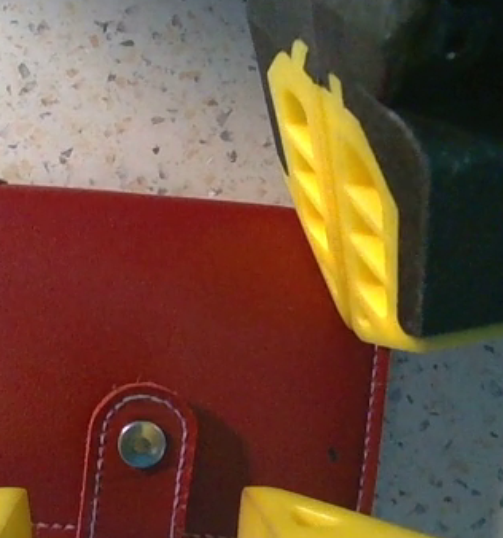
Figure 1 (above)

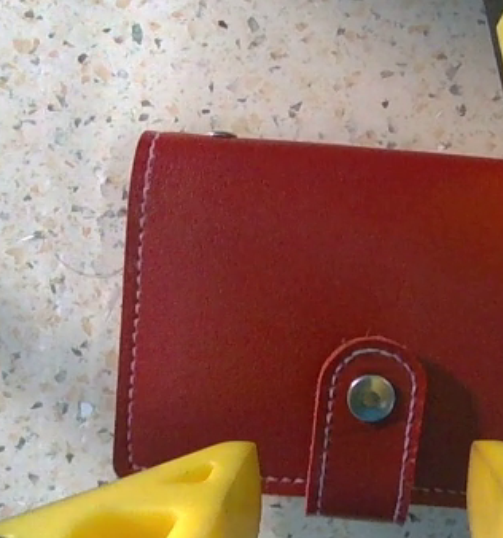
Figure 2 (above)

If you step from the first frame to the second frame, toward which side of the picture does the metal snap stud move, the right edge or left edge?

right edge

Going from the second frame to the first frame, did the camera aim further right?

yes

